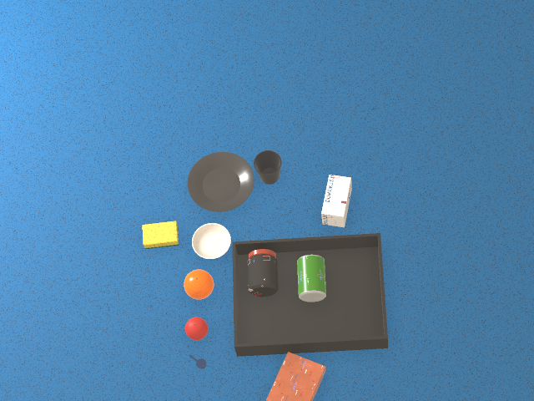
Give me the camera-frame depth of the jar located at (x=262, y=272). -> Around 12 ft.
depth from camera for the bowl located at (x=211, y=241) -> It's about 12 ft away.
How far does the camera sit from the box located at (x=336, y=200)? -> Around 12 ft.
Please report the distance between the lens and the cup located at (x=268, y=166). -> The camera is 13 ft from the cup located at (x=268, y=166).
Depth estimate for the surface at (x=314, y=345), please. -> 12 ft or so.
